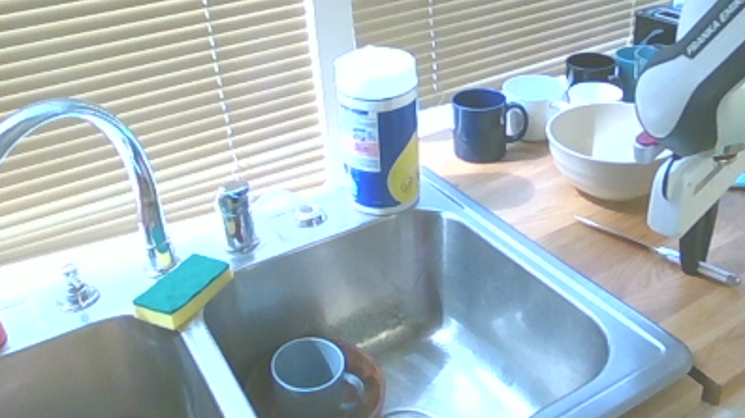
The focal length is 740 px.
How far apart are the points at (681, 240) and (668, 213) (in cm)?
11.6
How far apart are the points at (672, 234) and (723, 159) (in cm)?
10.0
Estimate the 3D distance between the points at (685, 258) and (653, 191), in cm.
15.2
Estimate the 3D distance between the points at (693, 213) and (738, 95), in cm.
19.6
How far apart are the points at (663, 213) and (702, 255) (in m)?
0.15
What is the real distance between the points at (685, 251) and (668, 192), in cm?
14.4
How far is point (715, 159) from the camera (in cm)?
79.1
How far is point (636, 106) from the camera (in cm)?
68.9
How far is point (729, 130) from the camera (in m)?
0.65
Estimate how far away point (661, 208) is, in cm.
76.9
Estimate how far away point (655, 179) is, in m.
0.77
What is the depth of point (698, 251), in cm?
85.3
